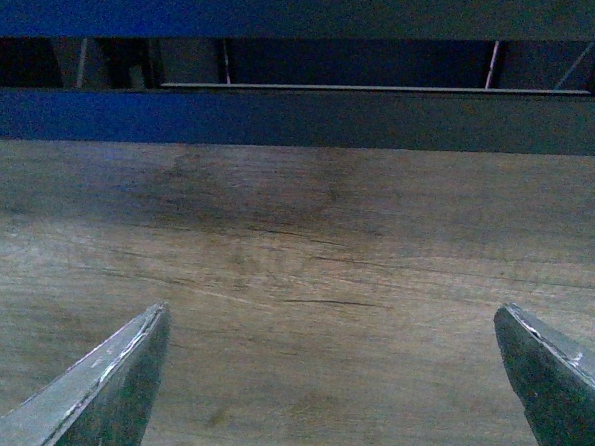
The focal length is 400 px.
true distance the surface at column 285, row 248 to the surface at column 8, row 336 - 224 mm
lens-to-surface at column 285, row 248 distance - 245 mm
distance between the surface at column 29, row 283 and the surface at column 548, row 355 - 304 mm
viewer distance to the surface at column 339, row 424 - 307 mm
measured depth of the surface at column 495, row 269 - 240 mm
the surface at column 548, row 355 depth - 81 mm
